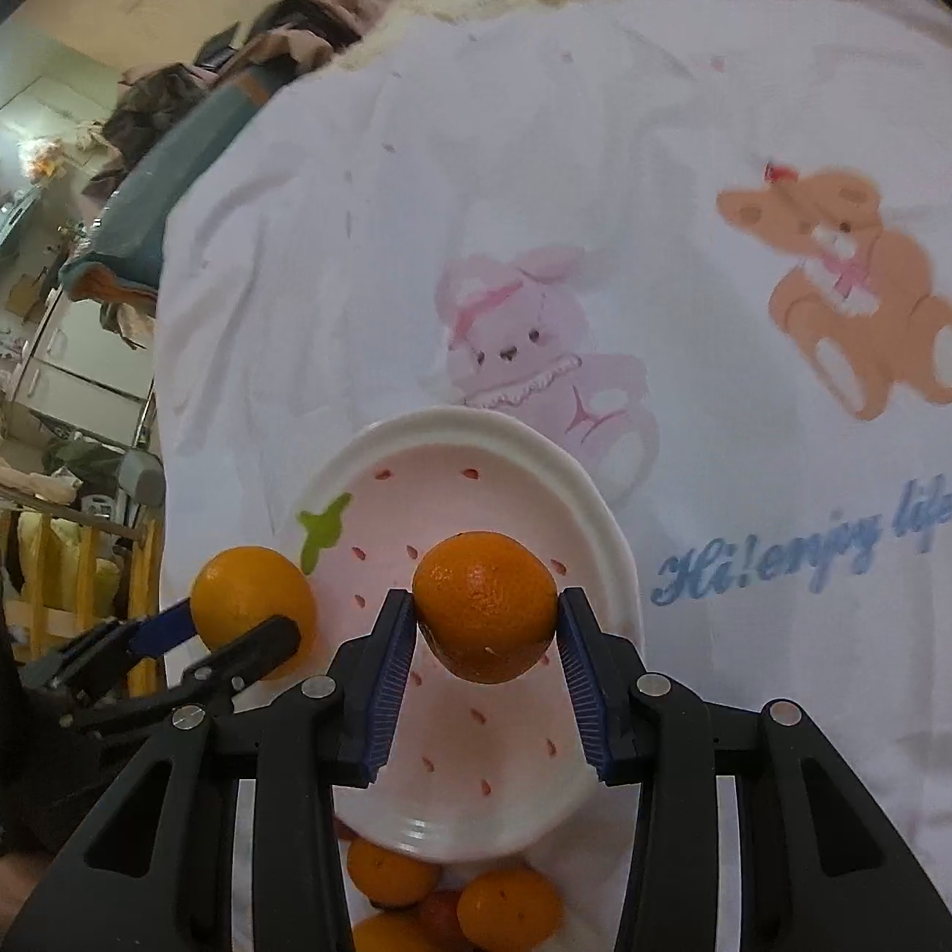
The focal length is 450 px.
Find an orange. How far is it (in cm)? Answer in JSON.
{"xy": [485, 596], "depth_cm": 11.3}
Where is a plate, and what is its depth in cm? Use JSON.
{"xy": [485, 768], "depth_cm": 16.4}
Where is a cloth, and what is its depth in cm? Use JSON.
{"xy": [847, 491], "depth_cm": 11.6}
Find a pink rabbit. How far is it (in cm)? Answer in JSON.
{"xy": [513, 318], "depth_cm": 20.9}
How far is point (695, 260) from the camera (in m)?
0.16
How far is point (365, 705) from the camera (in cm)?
7.6
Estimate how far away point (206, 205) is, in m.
0.34
